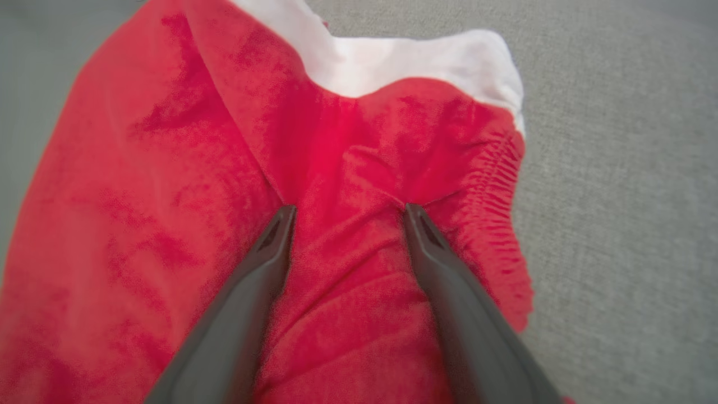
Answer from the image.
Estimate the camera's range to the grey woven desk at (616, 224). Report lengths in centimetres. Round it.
8 cm

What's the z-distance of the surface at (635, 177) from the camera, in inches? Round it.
3 in

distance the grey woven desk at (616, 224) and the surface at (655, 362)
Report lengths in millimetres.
38 mm

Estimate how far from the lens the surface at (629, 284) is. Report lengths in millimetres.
75 mm

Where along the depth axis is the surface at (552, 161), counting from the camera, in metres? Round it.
0.09 m

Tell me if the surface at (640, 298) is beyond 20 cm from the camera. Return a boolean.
false

